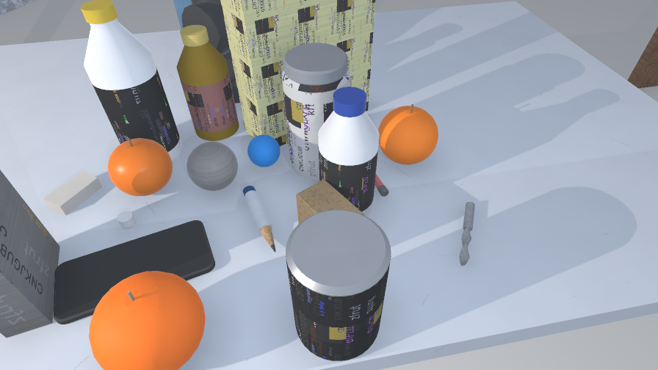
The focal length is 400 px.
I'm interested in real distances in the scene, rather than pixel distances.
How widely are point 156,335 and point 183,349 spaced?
24 millimetres

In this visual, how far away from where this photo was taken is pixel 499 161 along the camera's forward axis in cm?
50.9

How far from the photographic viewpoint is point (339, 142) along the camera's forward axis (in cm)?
36.9

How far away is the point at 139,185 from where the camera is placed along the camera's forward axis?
0.437 meters

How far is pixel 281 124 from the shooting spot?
513 millimetres

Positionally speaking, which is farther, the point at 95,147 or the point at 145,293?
the point at 95,147

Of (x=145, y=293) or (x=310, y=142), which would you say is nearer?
(x=145, y=293)

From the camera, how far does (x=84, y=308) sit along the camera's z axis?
0.360 m

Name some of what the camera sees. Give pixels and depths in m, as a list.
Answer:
- ball (264, 150): 0.478 m
- bottle (349, 148): 0.369 m
- jar (311, 99): 0.402 m
- cap (126, 219): 0.429 m

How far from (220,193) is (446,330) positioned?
28.5cm

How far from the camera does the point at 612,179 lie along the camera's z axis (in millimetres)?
484

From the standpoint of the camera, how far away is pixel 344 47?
0.497 m

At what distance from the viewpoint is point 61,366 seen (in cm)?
33.2

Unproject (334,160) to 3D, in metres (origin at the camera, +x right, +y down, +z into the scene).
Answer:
(0.005, -0.023, 0.380)

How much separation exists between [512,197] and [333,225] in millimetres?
268

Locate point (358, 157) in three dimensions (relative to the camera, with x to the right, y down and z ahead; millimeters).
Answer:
(28, -25, 374)

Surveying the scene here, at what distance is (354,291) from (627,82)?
64.1cm
